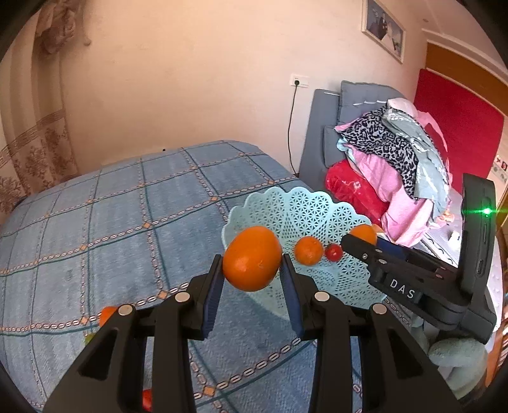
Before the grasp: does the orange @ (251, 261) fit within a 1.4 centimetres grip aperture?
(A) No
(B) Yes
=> (A)
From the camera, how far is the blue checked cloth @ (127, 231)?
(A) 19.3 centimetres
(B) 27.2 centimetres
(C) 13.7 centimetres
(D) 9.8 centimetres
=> (B)
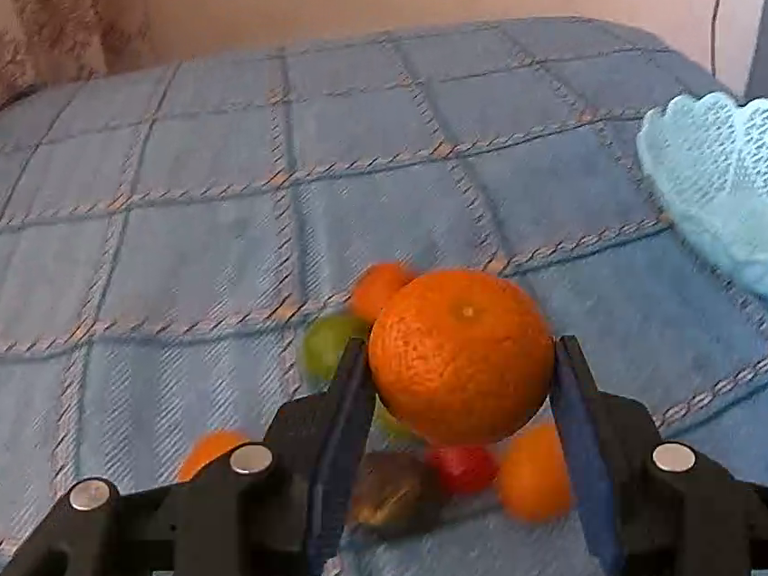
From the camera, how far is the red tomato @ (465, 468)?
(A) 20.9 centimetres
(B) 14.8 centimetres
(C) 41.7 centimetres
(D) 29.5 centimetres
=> (A)
